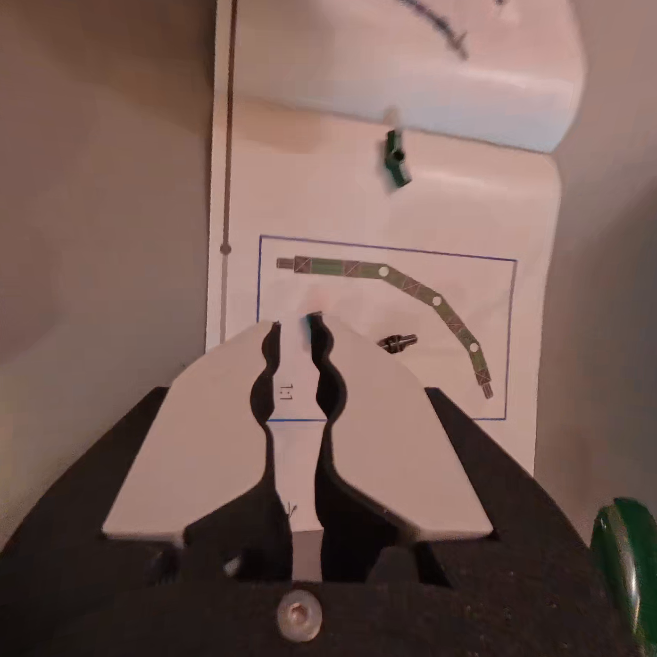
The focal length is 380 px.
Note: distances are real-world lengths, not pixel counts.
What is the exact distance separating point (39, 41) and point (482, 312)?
22.9cm

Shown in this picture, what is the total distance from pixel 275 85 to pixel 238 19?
0.031 m

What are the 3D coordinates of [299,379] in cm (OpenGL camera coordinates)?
(-1.4, -2.4, -17.5)

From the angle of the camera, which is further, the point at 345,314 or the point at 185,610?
the point at 345,314

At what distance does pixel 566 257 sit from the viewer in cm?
22.3

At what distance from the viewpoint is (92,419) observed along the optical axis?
5.87 inches

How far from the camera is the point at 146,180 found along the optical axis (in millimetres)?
161

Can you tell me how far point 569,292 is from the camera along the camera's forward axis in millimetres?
222

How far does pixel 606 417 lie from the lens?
0.743 ft

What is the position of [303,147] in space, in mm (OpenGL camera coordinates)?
(-12, 83, -181)

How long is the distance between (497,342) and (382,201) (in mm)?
95

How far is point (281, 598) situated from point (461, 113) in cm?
22.2

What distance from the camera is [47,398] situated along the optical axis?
0.145 metres

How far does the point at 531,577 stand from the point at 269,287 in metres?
0.141

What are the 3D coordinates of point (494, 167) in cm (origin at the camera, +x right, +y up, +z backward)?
(8.4, 8.2, -21.0)

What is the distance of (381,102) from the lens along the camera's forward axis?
0.627ft

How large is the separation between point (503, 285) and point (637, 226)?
97 mm

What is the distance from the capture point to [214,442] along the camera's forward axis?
0.248ft

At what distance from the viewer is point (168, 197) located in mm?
163
